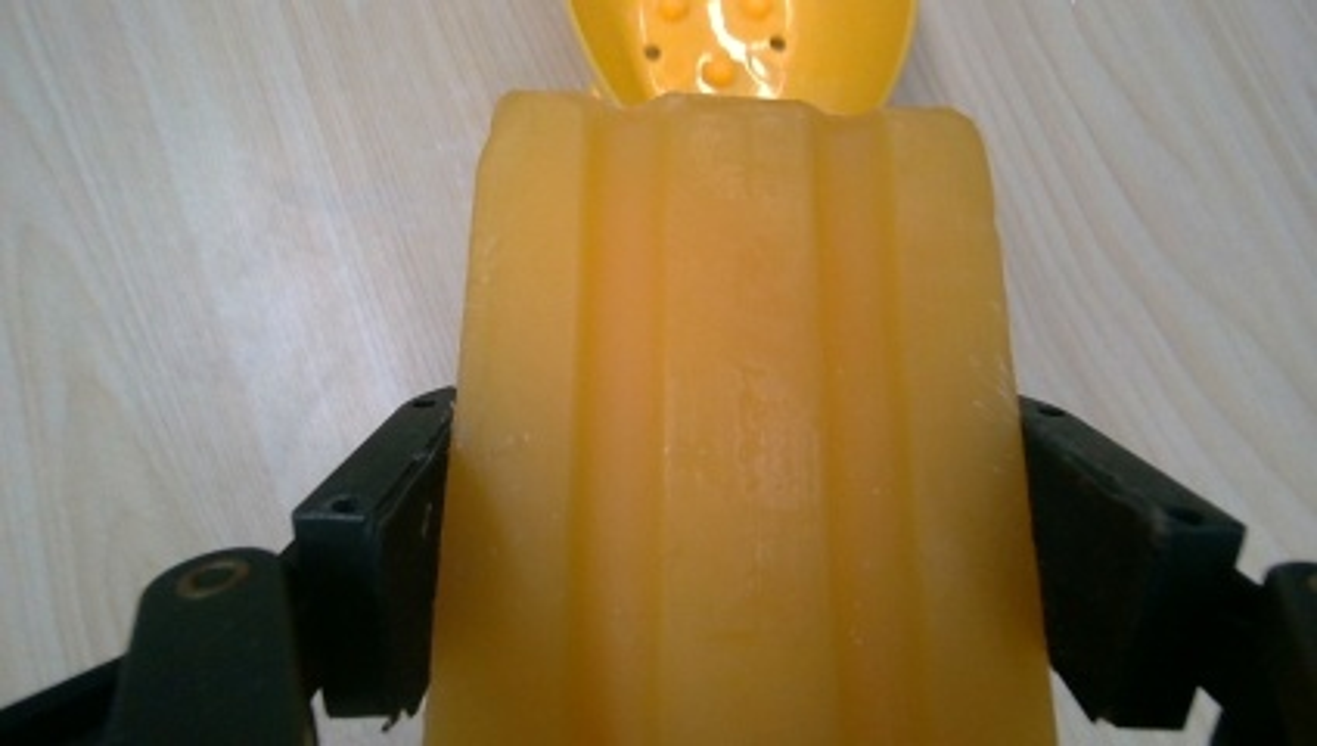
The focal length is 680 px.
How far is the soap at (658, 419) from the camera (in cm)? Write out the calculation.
Actual span ~ 6.6 cm
Opposite edges: (458, 419), (1017, 419)
Span in the image = 1017 - 458 = 559 px
Depth = focal length * actual span / span in the image = 680 * 6.6 / 559 = 8.0 cm
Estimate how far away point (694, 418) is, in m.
0.077
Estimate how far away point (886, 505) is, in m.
0.076
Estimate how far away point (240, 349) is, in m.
0.178
